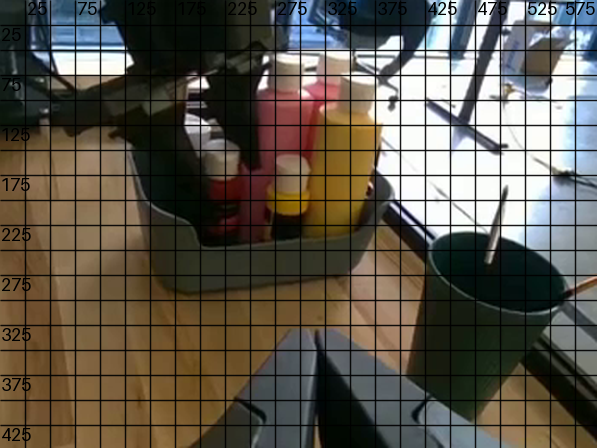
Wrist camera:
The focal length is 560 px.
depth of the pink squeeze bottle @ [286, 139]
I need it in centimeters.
Around 43.6 centimeters.
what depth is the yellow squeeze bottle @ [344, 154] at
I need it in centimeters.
Around 42.3 centimeters.
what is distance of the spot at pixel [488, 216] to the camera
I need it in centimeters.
Around 244.7 centimeters.
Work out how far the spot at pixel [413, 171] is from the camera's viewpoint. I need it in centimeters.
Around 274.1 centimeters.
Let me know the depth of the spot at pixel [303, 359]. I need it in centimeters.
Around 8.7 centimeters.
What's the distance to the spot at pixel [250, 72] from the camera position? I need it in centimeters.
Around 41.2 centimeters.
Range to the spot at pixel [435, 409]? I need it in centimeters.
Around 7.2 centimeters.
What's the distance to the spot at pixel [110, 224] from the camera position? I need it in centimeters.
Around 49.8 centimeters.
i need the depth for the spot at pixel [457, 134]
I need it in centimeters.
Around 325.6 centimeters.
